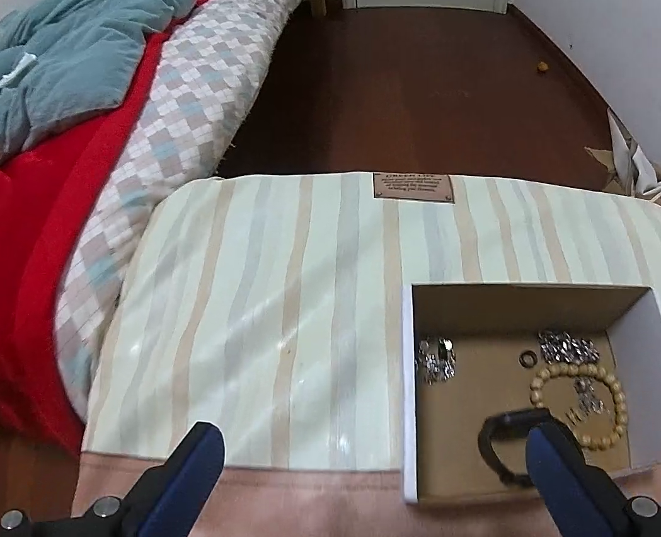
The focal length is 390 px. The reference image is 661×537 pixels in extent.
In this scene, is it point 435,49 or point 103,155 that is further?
point 435,49

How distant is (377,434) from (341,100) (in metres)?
1.222

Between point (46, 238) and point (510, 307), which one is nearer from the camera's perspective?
point (510, 307)

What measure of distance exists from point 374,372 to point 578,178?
1.059 m

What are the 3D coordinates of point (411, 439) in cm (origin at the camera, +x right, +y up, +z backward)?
(3.8, -8.1, -16.9)

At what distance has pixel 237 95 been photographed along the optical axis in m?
0.532

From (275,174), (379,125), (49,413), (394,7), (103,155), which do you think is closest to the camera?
(49,413)

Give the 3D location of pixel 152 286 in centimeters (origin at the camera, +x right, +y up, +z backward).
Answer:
(-16.1, -1.2, -32.4)

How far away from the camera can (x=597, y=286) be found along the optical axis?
0.664 ft

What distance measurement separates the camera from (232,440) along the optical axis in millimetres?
243

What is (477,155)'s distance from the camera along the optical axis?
3.402ft

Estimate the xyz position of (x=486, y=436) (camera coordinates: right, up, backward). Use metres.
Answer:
(0.095, -0.102, -0.208)

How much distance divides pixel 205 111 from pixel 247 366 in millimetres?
374

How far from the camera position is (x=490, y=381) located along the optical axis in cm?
24.6

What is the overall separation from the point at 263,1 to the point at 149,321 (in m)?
0.833

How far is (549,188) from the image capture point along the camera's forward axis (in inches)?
13.33

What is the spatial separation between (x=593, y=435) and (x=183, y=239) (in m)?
0.383

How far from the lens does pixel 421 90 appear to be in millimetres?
1249

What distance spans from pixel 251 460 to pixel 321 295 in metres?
0.133

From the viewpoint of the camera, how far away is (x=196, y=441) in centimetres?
9.7

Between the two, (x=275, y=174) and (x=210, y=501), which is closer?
(x=210, y=501)

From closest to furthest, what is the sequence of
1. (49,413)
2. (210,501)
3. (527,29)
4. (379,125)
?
(210,501)
(49,413)
(379,125)
(527,29)

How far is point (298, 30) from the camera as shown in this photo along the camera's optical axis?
5.516ft
